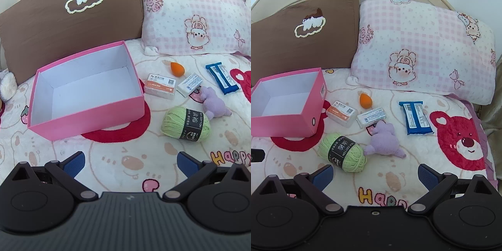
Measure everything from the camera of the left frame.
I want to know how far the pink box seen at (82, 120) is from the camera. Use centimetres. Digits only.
31.9
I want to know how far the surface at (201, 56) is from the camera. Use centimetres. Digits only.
44.7
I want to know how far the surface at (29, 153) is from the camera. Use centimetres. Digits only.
38.1
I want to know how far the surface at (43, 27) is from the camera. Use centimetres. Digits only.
37.5
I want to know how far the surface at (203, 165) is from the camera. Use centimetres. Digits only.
9.4
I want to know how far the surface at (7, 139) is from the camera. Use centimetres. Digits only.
40.9
